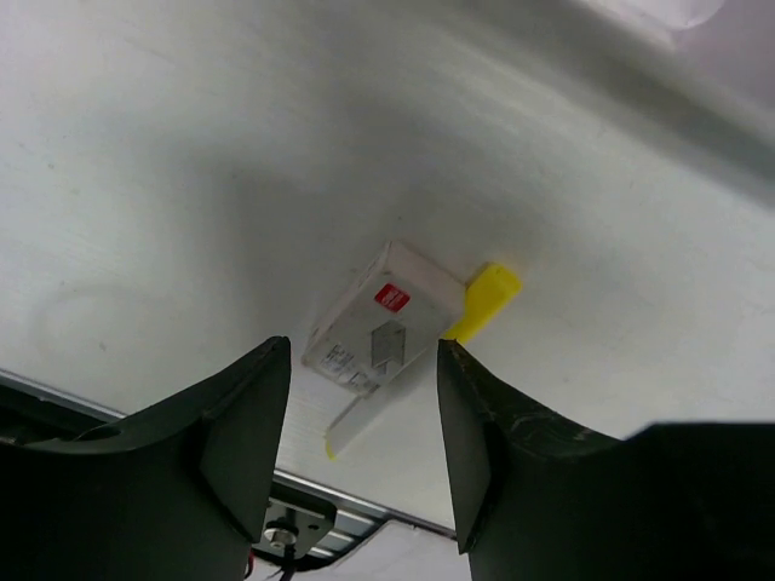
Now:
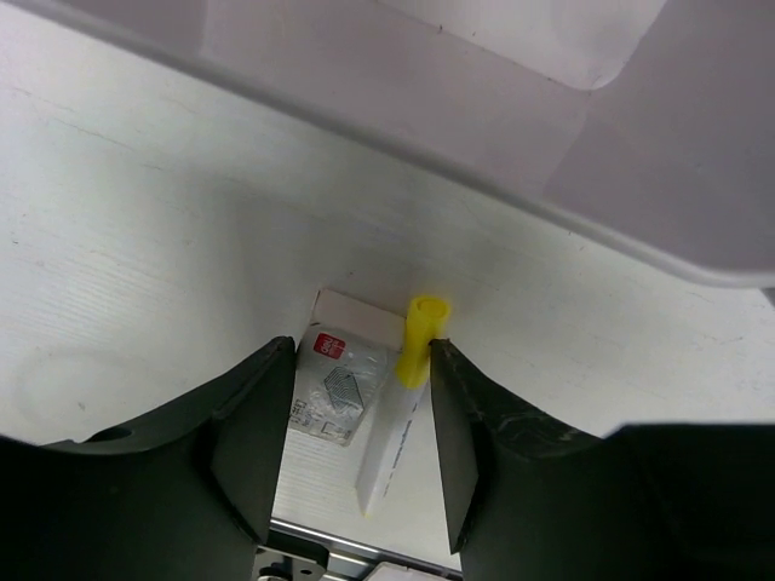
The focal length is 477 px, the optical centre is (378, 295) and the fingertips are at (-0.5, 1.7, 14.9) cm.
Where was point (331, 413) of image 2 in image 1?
[366, 364]
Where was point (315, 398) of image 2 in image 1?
[355, 348]
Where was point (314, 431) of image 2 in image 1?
[341, 380]
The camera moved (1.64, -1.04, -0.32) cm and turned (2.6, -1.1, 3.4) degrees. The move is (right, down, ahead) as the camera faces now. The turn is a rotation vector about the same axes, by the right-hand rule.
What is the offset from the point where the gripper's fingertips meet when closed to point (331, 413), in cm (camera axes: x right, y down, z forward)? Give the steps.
Same point in image 1: (366, 364)
Lens distortion: small
Without the rotation = (366, 364) rotated by (-2.6, 1.1, -3.4) degrees = (380, 387)
Parallax in x = 380 - 331 = 49 px
Pixels from centre = 380 - 378 = 2 px
Depth = (focal length * move right - pixels from centre * move ahead) / parallax = (477 * 1.64 - 2 * (-0.32)) / 49 = (782.28 - (-0.64)) / 49 = 782.92 / 49 = 16.0 cm
Right of the camera = (x - centre x) * depth / focal length = (331 - 378) * 16.0 / 477 = -1.6 cm
Down from the camera = (y - centre y) * depth / focal length = (413 - 295) * 16.0 / 477 = 4.0 cm
Offset = (right, down, depth) - fingertips = (-1.6, 4.0, 16.0) - (-0.5, 1.7, 14.9) = (-1.1, 2.3, 1.1) cm
If I closed now, would that point be between the fingertips? no
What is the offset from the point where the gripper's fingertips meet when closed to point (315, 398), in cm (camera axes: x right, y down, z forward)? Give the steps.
Same point in image 1: (355, 348)
Lens distortion: small
Without the rotation = (355, 348) rotated by (-2.6, 1.1, -3.4) degrees = (368, 371)
Parallax in x = 368 - 315 = 53 px
Pixels from centre = 368 - 378 = -10 px
Depth = (focal length * move right - pixels from centre * move ahead) / parallax = (477 * 1.64 - (-10) * (-0.32)) / 53 = (782.28 - 3.2) / 53 = 779.08 / 53 = 14.7 cm
Right of the camera = (x - centre x) * depth / focal length = (315 - 378) * 14.7 / 477 = -1.9 cm
Down from the camera = (y - centre y) * depth / focal length = (398 - 295) * 14.7 / 477 = 3.2 cm
Offset = (right, down, depth) - fingertips = (-1.9, 3.2, 14.7) - (-0.5, 1.7, 14.9) = (-1.4, 1.5, -0.2) cm
If I closed now, would that point be between the fingertips? yes
